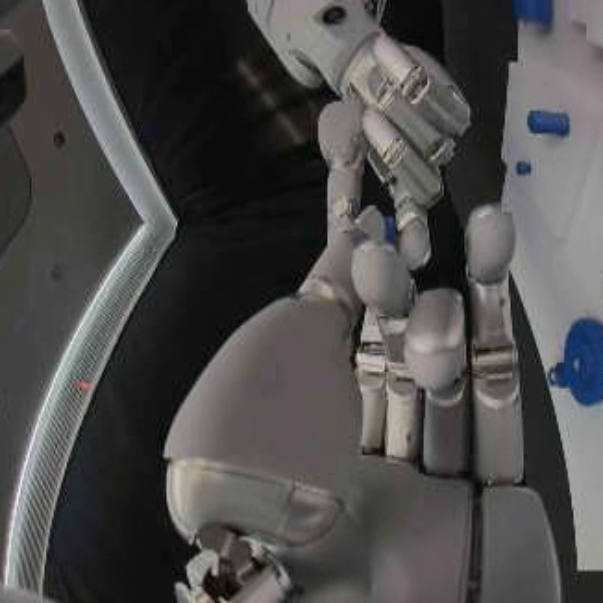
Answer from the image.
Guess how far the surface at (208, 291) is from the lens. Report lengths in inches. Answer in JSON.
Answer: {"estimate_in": 42.0}
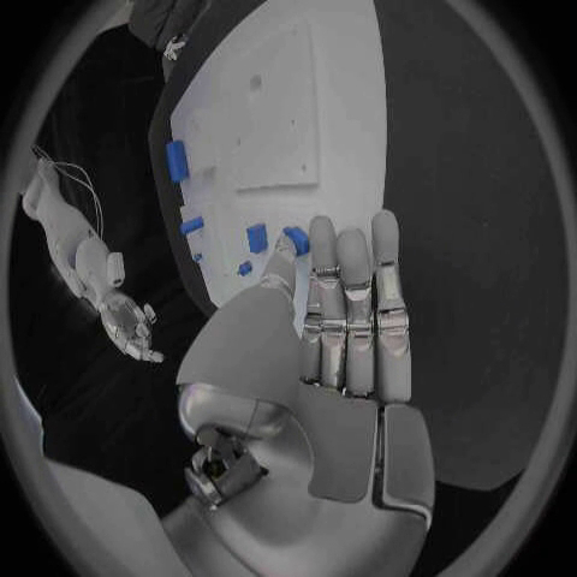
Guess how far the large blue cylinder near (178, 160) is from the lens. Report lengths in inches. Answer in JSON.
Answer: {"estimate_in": 8.3}
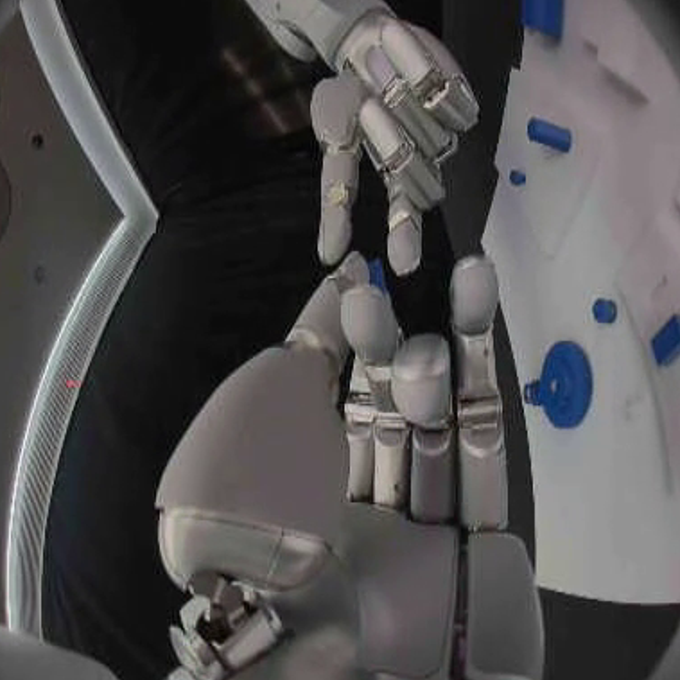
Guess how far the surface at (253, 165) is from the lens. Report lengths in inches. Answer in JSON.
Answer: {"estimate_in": 38.5}
